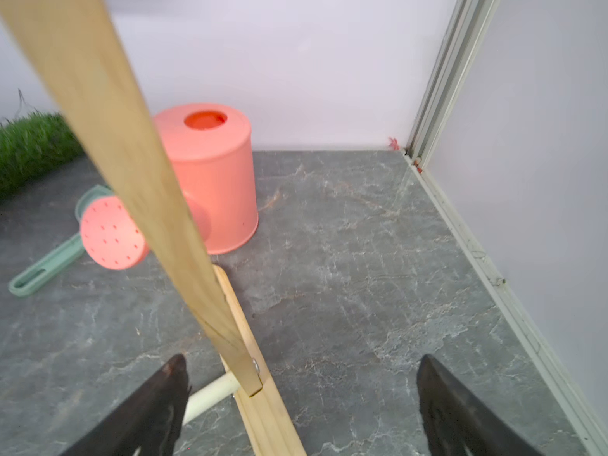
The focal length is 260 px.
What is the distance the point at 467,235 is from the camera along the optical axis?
1.119 ft

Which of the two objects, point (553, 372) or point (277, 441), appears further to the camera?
point (553, 372)

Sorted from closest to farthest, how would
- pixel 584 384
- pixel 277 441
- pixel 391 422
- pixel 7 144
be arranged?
pixel 277 441
pixel 391 422
pixel 584 384
pixel 7 144

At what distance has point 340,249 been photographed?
30.3cm

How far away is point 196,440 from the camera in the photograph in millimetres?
184

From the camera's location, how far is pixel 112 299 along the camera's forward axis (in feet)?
0.807

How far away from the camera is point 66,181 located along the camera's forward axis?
34.4 cm

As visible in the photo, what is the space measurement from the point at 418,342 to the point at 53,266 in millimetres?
361

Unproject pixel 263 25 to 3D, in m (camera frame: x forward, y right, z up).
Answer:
(0.321, -0.051, 0.237)

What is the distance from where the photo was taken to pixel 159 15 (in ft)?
0.998

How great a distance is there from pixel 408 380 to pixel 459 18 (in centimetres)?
40.7

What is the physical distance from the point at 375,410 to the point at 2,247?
1.313 ft

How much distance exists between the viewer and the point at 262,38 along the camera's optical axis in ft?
1.083

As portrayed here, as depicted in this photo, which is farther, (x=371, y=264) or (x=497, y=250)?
(x=497, y=250)

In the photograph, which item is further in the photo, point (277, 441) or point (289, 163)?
point (289, 163)

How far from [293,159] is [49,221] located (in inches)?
12.57

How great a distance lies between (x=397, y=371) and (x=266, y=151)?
33.8 centimetres

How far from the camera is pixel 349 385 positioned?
0.699 ft

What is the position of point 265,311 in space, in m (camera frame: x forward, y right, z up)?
(0.248, -0.037, -0.074)

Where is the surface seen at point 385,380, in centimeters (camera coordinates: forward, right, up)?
(21.7, 6.7, -11.7)

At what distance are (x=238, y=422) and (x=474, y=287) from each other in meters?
0.258

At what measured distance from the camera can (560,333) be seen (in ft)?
0.862

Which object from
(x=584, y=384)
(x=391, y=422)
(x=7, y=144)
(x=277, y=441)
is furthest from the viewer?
(x=7, y=144)
